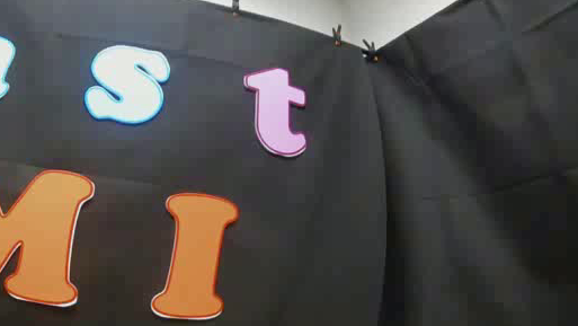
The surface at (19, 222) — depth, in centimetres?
57.8 centimetres
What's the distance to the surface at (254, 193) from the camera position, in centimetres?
84.7 centimetres
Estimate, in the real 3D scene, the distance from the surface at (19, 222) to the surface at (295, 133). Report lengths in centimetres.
70.5 centimetres
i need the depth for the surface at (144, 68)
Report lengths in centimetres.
84.2 centimetres
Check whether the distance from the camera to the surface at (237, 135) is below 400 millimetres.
no
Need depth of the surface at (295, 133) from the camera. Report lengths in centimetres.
97.1 centimetres
